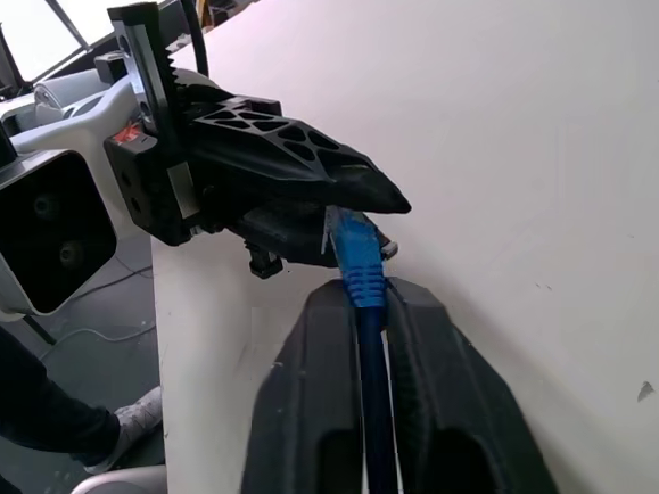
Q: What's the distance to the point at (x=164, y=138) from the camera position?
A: 13.9 cm.
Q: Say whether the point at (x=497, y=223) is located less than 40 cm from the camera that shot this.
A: Yes.
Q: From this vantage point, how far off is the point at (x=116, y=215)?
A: 16.3 cm.
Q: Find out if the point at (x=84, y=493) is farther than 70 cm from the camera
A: No.
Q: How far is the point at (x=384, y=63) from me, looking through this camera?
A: 34.8 cm.
